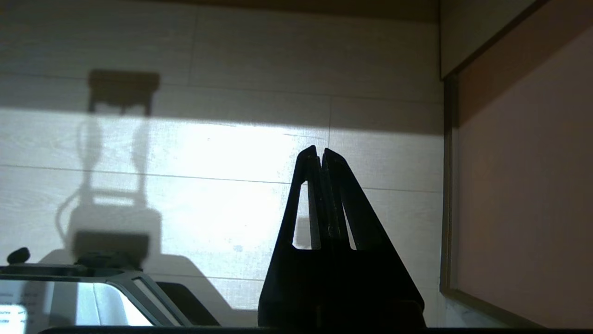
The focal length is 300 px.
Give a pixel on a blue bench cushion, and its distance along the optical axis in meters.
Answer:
I can't spot any blue bench cushion.
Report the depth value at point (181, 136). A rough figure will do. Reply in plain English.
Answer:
I'd say 0.63 meters.
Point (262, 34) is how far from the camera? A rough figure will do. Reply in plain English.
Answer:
The depth is 0.67 meters.
